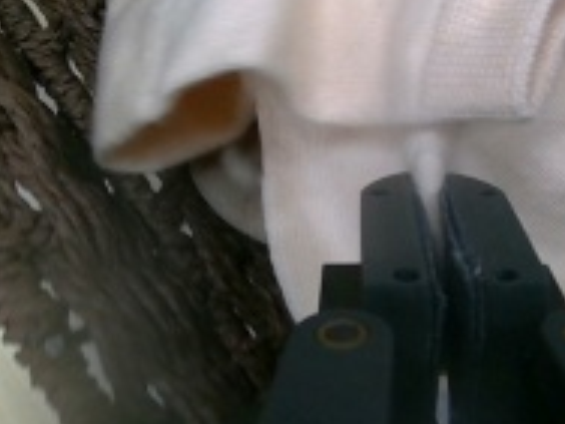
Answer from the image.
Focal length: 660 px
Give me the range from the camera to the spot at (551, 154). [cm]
10.4
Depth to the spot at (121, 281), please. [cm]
13.3
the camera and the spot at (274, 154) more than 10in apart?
no
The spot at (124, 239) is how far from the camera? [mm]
148
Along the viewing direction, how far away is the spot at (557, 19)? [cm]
9.2
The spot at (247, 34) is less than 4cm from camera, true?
no
